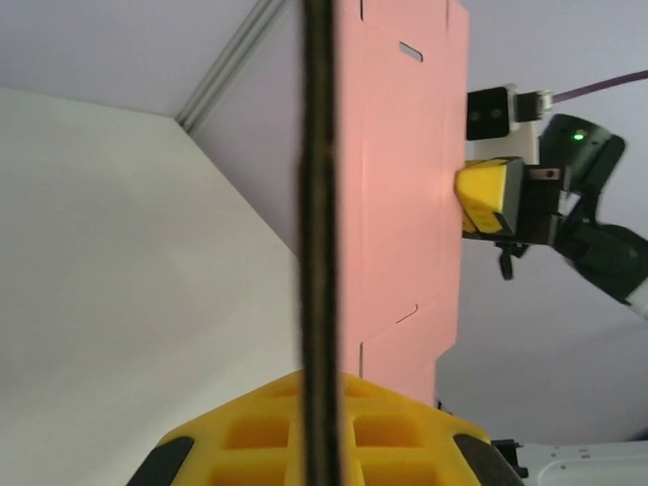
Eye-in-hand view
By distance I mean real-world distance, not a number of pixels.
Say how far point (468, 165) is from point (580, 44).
54 centimeters
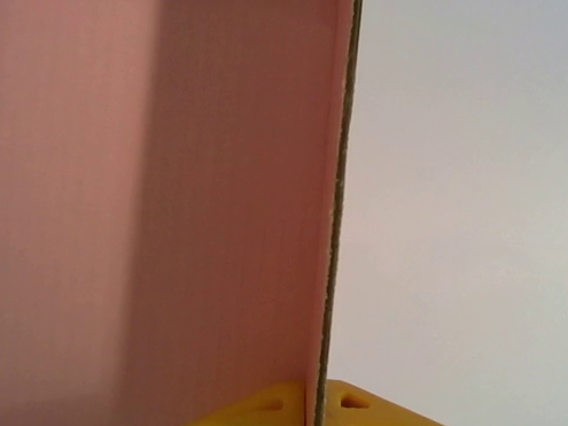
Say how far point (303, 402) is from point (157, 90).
6 centimeters
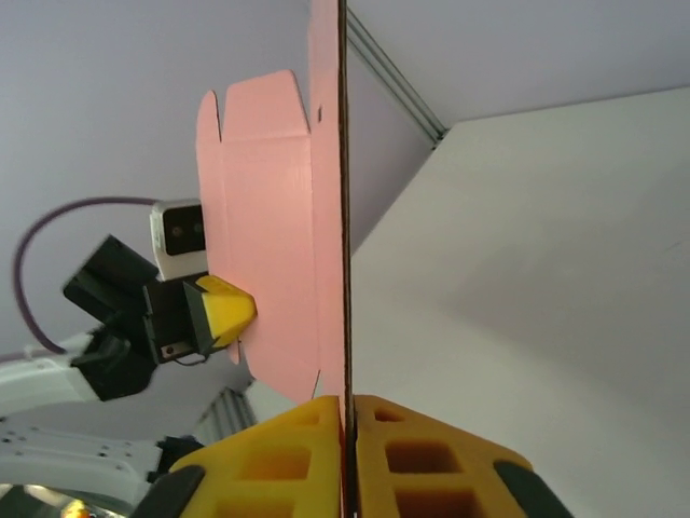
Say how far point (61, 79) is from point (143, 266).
51 centimeters
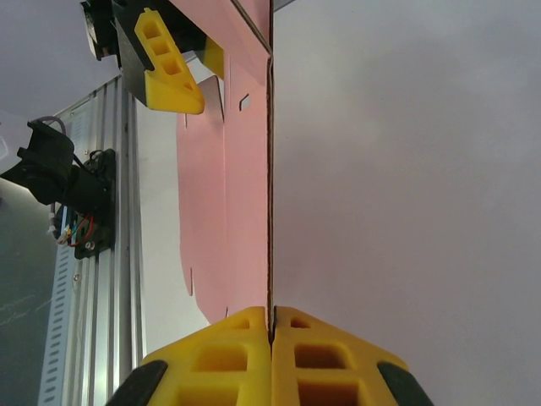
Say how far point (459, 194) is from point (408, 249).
7 centimeters
